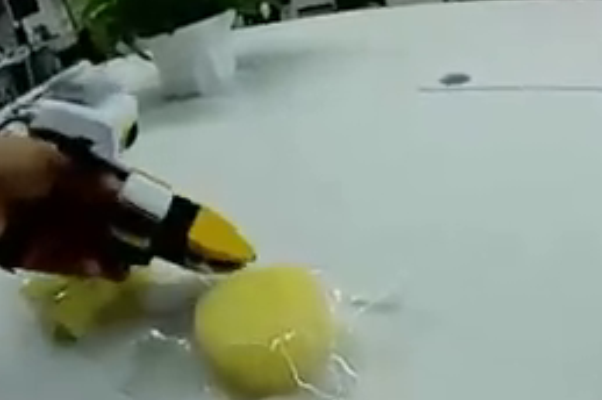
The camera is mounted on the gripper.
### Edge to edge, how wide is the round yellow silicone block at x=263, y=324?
7.6 cm

